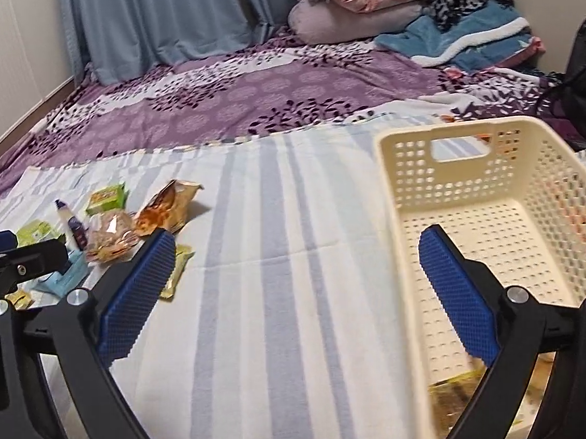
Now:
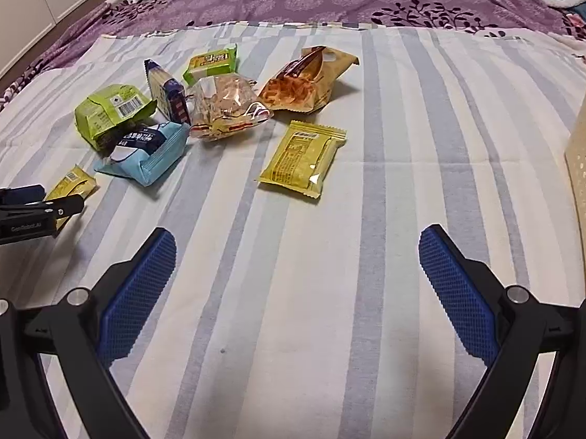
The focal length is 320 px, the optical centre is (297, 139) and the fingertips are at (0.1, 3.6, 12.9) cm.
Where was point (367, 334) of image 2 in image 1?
[204, 386]
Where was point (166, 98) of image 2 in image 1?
[70, 232]
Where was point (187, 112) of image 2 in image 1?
[87, 242]
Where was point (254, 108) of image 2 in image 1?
[127, 236]
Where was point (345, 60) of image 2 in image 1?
[190, 188]
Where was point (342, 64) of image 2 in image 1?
[190, 192]
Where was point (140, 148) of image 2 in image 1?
[56, 271]
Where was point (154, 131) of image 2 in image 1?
[65, 257]
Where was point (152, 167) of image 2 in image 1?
[65, 284]
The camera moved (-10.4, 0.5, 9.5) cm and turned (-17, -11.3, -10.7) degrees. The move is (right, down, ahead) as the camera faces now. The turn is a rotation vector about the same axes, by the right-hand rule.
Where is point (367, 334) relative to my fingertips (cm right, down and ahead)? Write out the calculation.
In image 1: (204, 386)
Lens distortion: too large to triangulate
Depth: about 16.2 cm
Right of the camera: about 4.2 cm
Down from the camera: about 11.6 cm
From the fingertips = (right, down, depth) - fingertips = (4.2, 11.6, 16.2) - (0.1, 3.6, 12.9) = (4.1, 8.0, 3.3) cm
Between the fingers? no
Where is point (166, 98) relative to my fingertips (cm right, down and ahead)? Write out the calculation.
In image 1: (70, 232)
Lens distortion: too large to triangulate
Depth: about 31.9 cm
Right of the camera: about -14.0 cm
Down from the camera: about -4.4 cm
From the fingertips = (right, down, depth) - fingertips = (-14.0, -4.4, 31.9) - (0.1, 3.6, 12.9) = (-14.1, -8.0, 19.0) cm
Between the fingers? no
